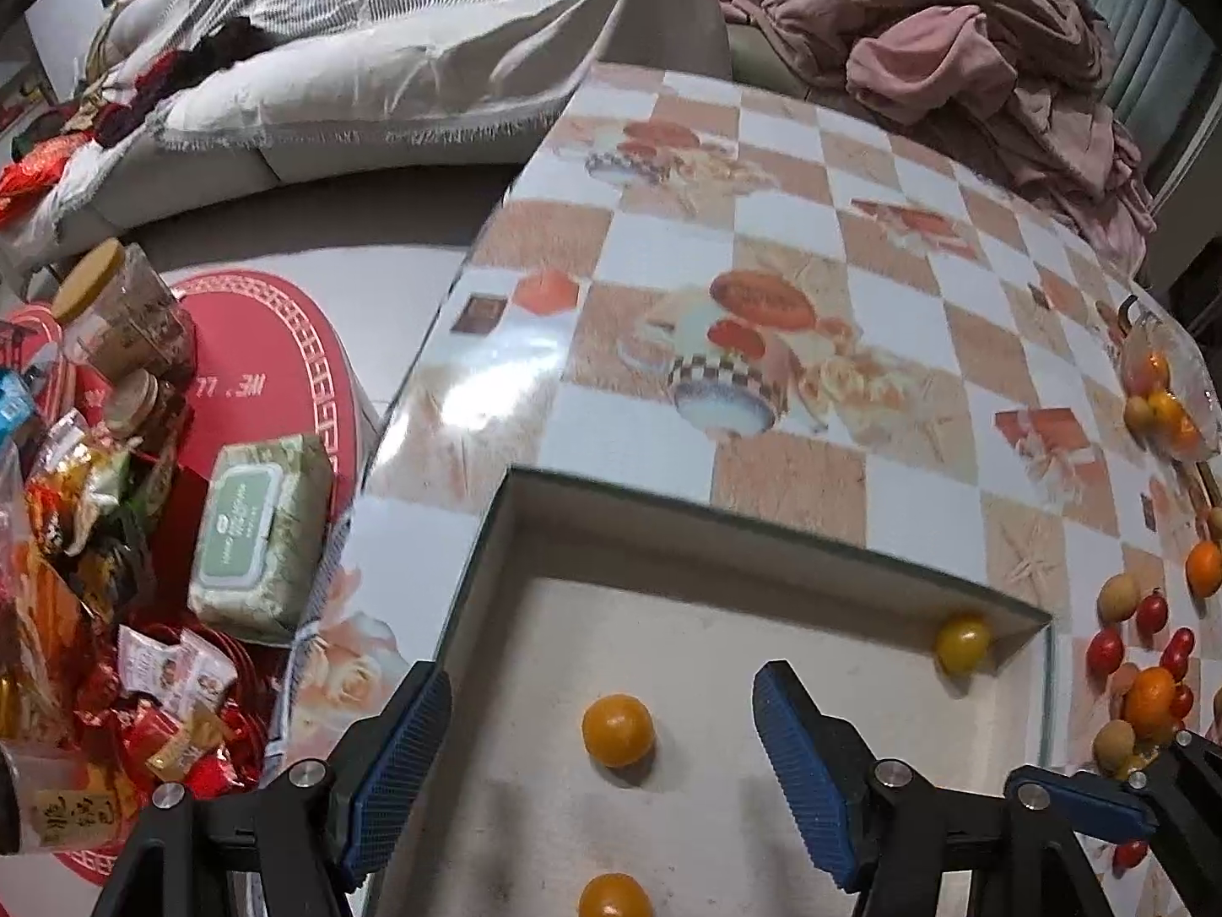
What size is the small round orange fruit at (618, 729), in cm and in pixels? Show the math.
True size ≈ 2.0 cm
Endpoints: (583, 737), (652, 723)
Apparent size = √((652 − 583)² + (737 − 723)²) = 70 px
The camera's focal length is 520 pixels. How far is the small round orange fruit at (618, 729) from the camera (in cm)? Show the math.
Distance from the camera = focal length × true size ÷ apparent size = 520 × 2.0 ÷ 70 = 14.9 cm
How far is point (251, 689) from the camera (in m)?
0.302
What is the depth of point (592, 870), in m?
0.139
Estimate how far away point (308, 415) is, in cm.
41.7
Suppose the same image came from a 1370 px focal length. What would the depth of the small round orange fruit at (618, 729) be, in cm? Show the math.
Distance from the camera = focal length × true size ÷ apparent size = 1370 × 2.0 ÷ 70 = 39.1 cm
